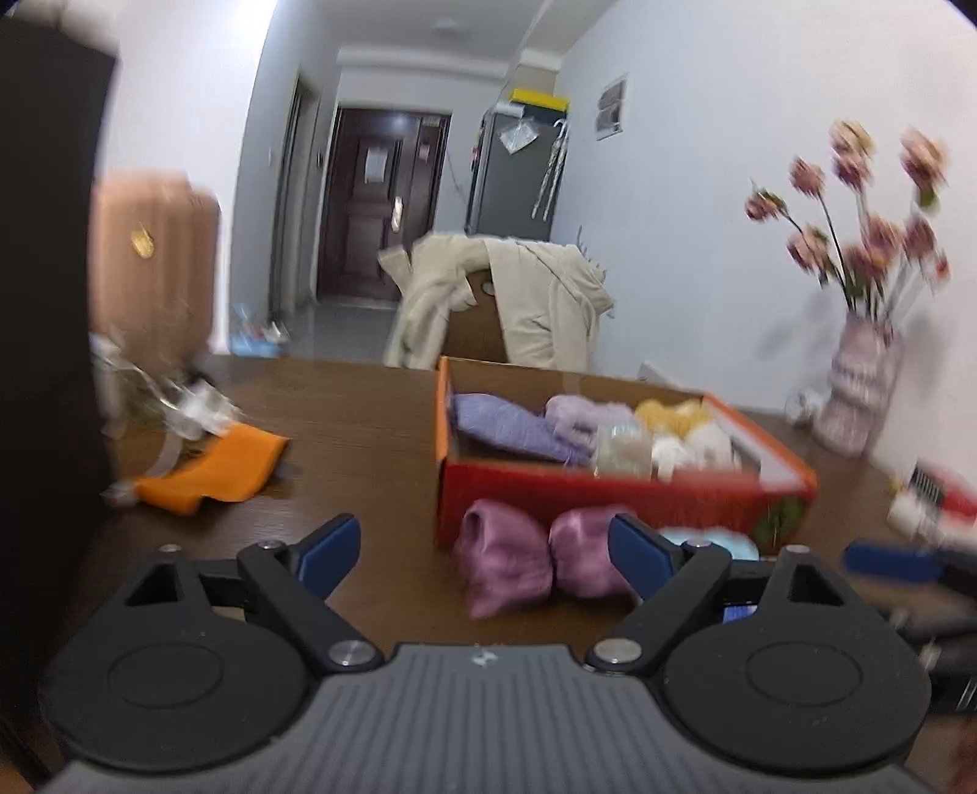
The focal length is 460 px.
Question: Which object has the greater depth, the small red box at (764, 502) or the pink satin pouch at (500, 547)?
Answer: The small red box.

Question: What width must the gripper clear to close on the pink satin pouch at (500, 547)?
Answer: 54 mm.

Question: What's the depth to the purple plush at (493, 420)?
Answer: 429 mm.

